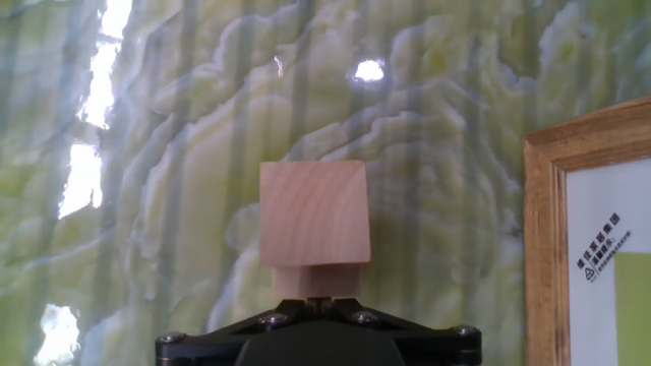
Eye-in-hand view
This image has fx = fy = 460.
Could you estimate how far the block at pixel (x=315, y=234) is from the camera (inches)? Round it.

6 in

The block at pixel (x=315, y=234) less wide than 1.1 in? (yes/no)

no

